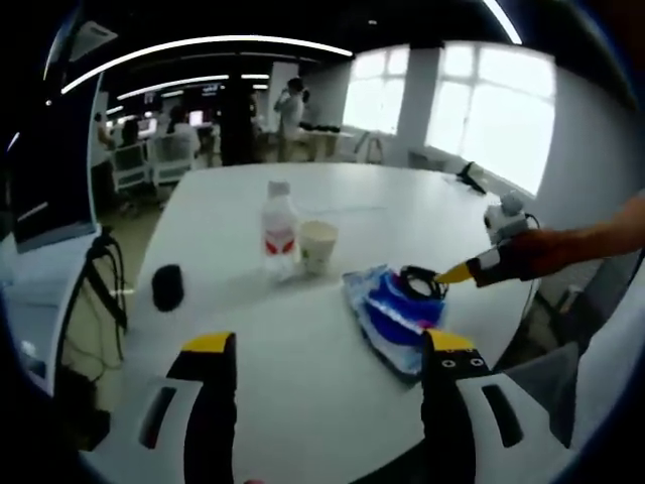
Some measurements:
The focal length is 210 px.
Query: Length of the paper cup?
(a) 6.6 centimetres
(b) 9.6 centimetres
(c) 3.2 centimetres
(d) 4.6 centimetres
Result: (b) 9.6 centimetres
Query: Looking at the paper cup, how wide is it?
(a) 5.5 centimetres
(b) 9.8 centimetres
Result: (a) 5.5 centimetres
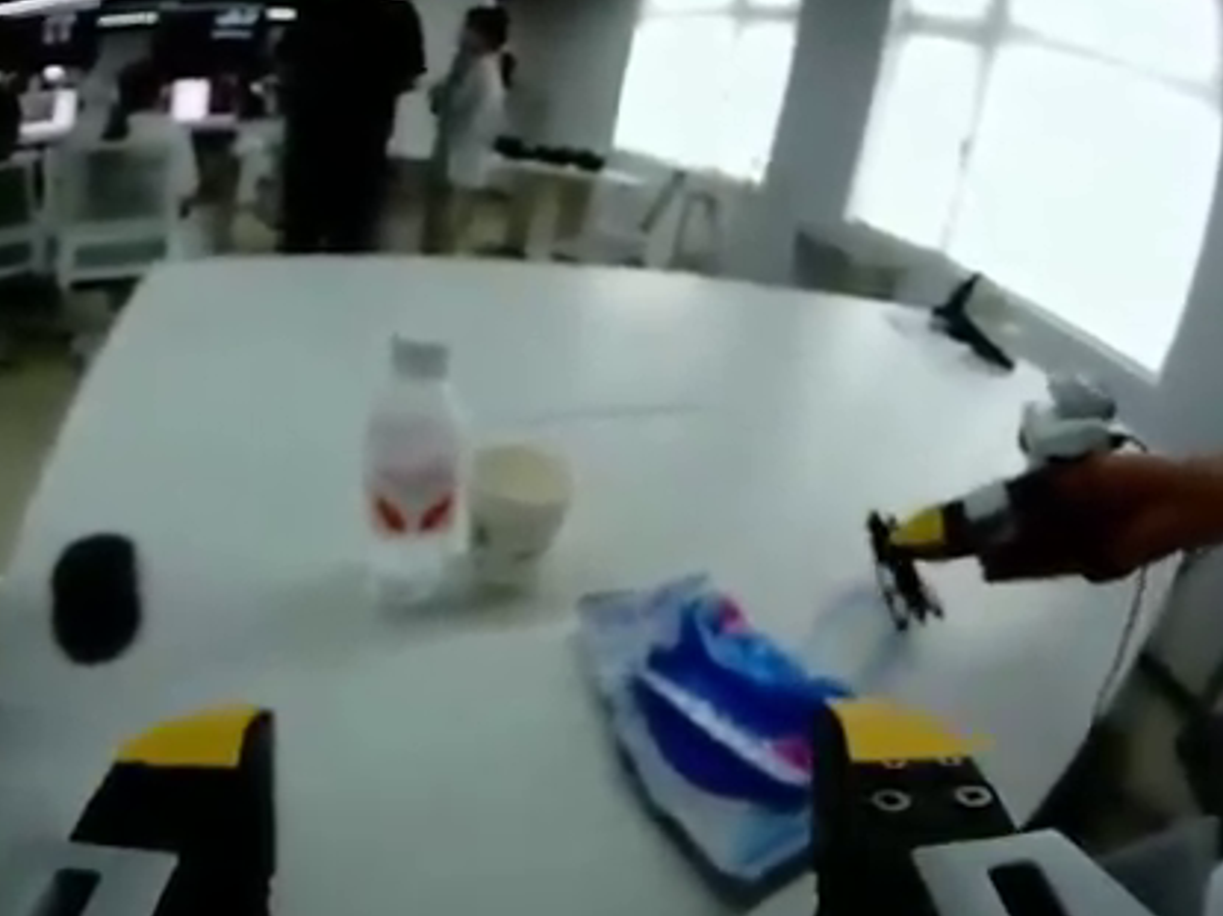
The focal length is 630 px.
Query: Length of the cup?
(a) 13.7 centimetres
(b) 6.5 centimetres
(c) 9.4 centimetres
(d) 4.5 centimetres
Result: (c) 9.4 centimetres
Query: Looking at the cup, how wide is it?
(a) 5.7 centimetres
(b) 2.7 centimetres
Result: (a) 5.7 centimetres
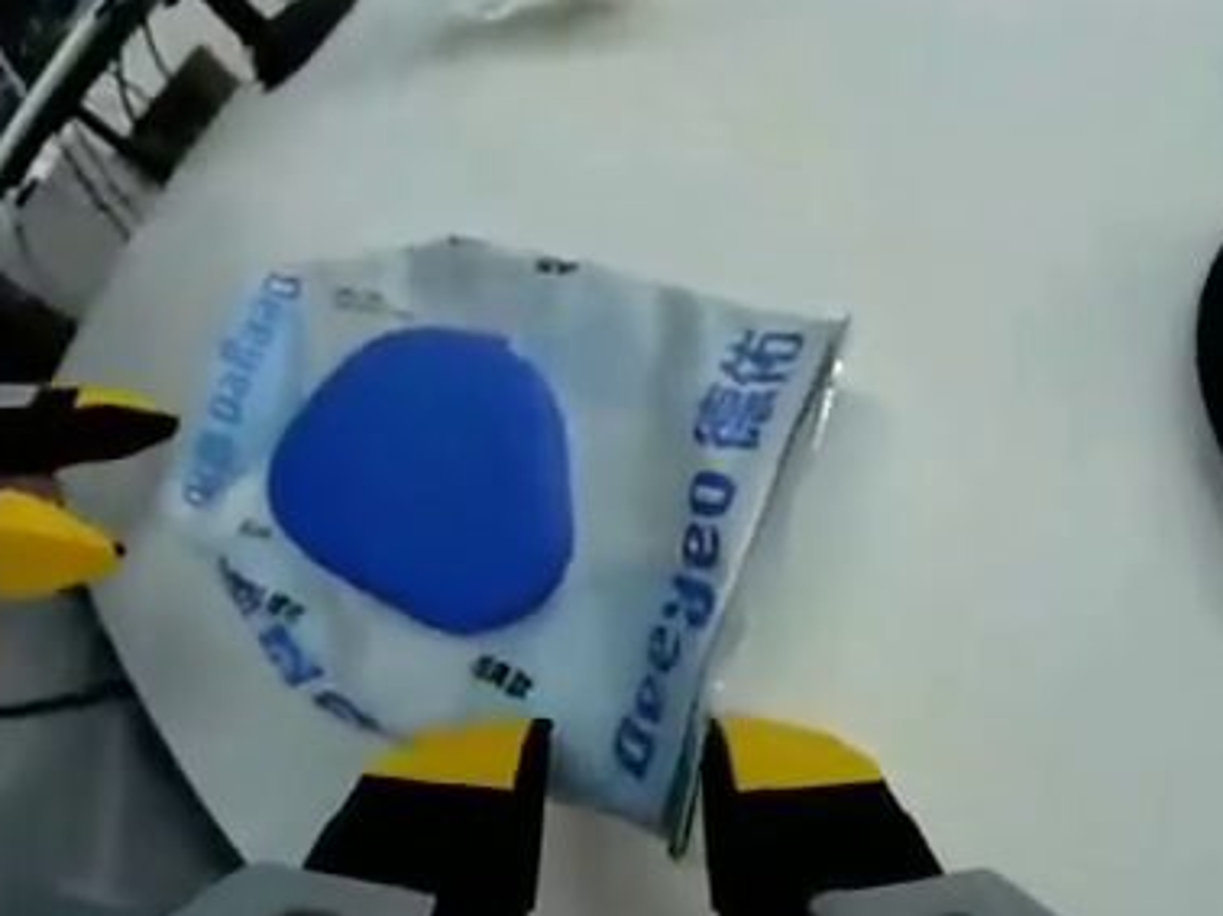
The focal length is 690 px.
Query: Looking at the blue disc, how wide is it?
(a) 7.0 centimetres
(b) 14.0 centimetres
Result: (a) 7.0 centimetres
